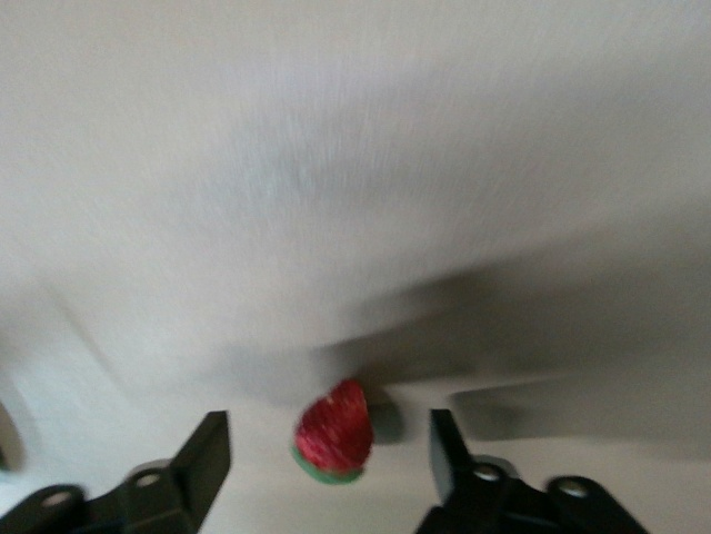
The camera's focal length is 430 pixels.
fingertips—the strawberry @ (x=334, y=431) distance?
About 0.012 meters.
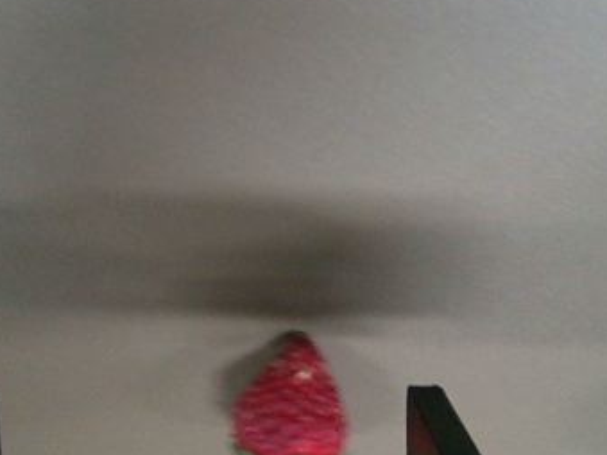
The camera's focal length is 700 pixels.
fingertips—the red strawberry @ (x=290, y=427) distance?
About 0.031 meters.
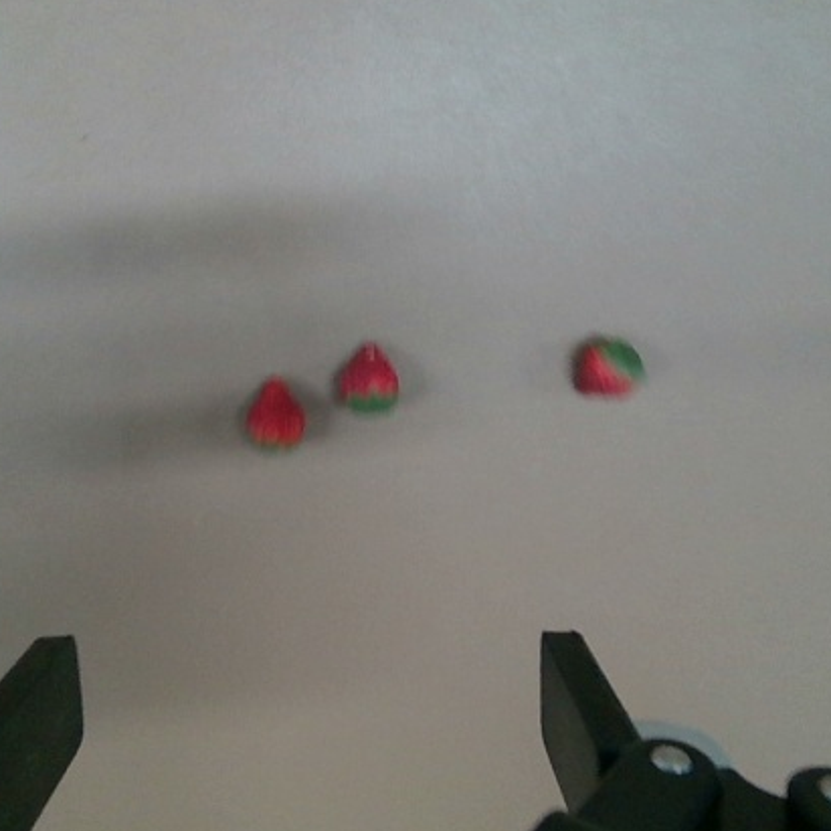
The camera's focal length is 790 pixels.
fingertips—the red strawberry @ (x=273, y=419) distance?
About 0.259 meters.
